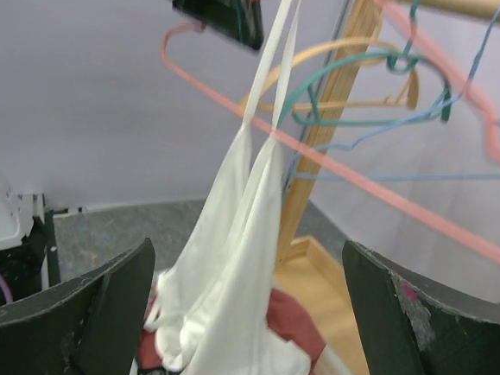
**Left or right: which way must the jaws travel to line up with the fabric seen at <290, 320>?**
My answer: right.

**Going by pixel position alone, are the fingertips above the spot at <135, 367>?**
Yes.

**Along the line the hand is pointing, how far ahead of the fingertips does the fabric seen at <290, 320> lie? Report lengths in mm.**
Something like 106 mm.

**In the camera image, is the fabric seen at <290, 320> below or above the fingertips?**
In the camera image, the fabric seen at <290, 320> is below the fingertips.

